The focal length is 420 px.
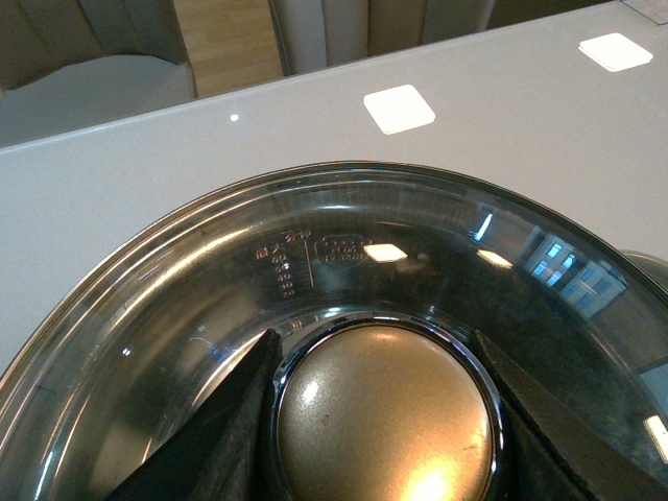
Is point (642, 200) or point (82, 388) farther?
point (642, 200)

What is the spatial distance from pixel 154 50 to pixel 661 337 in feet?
3.967

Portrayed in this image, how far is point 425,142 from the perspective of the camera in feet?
1.386

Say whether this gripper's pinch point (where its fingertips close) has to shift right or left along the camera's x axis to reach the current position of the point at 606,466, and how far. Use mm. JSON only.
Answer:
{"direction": "right", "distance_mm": 31}

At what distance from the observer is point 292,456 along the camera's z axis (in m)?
0.074

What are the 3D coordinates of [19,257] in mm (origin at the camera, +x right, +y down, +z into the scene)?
(-270, 0, 356)

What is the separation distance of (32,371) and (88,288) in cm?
3.2

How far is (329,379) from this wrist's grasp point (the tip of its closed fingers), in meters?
0.024

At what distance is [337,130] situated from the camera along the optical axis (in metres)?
0.436

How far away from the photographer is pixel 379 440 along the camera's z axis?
2.94 inches

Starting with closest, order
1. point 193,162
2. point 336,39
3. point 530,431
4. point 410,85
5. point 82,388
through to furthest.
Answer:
point 530,431, point 82,388, point 193,162, point 410,85, point 336,39

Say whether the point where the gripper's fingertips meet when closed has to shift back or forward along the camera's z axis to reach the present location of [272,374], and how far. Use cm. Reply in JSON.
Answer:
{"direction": "back", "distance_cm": 2.4}

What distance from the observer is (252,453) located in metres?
0.069

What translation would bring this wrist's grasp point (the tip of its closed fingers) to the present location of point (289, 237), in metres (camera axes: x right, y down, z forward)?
(-0.029, -0.031, 0.093)

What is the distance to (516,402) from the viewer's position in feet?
0.232

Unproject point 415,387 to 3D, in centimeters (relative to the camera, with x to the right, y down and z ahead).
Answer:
(1.6, 2.5, 7.9)

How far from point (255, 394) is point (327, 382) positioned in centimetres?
1.5

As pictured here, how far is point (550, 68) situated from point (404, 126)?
0.689ft

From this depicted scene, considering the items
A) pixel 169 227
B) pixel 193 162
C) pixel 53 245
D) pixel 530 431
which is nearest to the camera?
pixel 530 431

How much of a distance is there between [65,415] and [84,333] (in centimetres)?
2.7

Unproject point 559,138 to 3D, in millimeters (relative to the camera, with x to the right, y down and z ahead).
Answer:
(231, -121, 421)

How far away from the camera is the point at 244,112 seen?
45.9 centimetres

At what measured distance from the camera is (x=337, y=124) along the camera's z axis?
44.1 cm

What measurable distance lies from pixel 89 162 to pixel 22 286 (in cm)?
14.6

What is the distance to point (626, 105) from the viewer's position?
0.446 m

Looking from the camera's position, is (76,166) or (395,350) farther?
(76,166)

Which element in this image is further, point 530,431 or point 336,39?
point 336,39
